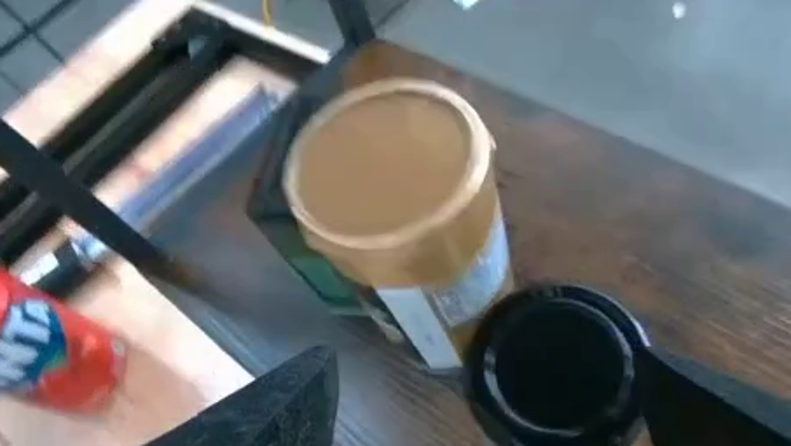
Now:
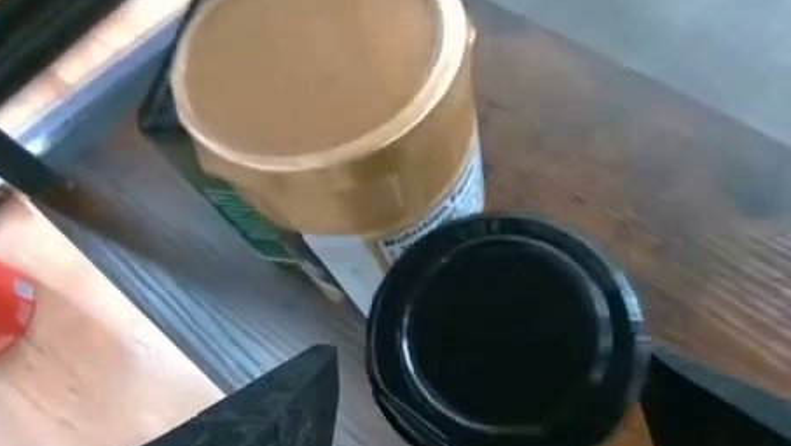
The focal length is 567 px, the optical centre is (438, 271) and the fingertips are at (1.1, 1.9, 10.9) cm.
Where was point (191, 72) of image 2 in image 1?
[297, 182]
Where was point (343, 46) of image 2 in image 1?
[404, 158]
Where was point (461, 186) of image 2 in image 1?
[492, 247]
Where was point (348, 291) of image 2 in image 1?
[407, 332]
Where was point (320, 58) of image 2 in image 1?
[389, 167]
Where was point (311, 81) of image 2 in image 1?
[383, 183]
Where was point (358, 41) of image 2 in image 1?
[415, 154]
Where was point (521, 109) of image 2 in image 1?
[535, 177]
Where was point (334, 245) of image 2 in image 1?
[398, 295]
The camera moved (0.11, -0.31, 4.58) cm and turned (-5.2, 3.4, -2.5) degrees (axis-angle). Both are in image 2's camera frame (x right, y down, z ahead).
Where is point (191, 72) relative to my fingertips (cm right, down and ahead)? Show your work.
Match in image 1: (297, 182)
Lens distortion: small
With the camera's turn undone = (297, 182) rotated by (5.2, -3.4, 2.5) degrees = (263, 119)
Parallax in x = 263 − 191 = 72 px
Pixels from centre = 263 − 438 = -175 px
Depth = (focal length × move right − pixels from centre × move ahead) ÷ parallax = (567 × 0.11 − (-175) × 4.58) ÷ 72 = (62.37 − (-801.5)) ÷ 72 = 863.87 ÷ 72 = 12.0 cm
Right of the camera = (x − centre x) × depth ÷ focal length = (191 − 438) × 12.0 ÷ 567 = -5.2 cm
Down from the camera = (y − centre y) × depth ÷ focal length = (72 − 271) × 12.0 ÷ 567 = -4.2 cm
From the fingertips = (right, down, depth) − fingertips = (-5.2, -4.2, 12.0) − (1.1, 1.9, 10.9) = (-6.3, -6.1, 1.1) cm
Would the fingertips close on that exact spot? no
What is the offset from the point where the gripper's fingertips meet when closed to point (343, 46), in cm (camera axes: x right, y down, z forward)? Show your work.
Match in image 1: (404, 158)
Lens distortion: small
With the camera's turn undone = (404, 158) rotated by (5.2, -3.4, 2.5) degrees = (375, 100)
Parallax in y = 100 − 46 = 54 px
Pixels from centre = 100 − 271 = -171 px
Depth = (focal length × move down − pixels from centre × move ahead) ÷ parallax = (567 × (-0.31) − (-171) × 4.58) ÷ 54 = (-175.77 − (-783.18)) ÷ 54 = 607.41 ÷ 54 = 11.2 cm
Right of the camera = (x − centre x) × depth ÷ focal length = (343 − 438) × 11.2 ÷ 567 = -1.9 cm
Down from the camera = (y − centre y) × depth ÷ focal length = (46 − 271) × 11.2 ÷ 567 = -4.4 cm
From the fingertips = (right, down, depth) − fingertips = (-1.9, -4.4, 11.2) − (1.1, 1.9, 10.9) = (-3.0, -6.3, 0.3) cm
Would the fingertips close on that exact spot? no
